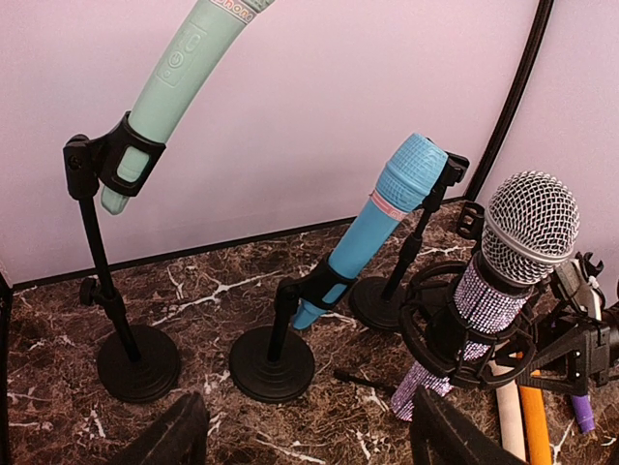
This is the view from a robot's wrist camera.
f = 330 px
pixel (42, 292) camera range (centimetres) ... 41.2
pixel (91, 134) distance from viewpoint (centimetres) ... 37.0
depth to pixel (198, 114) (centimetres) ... 43.5
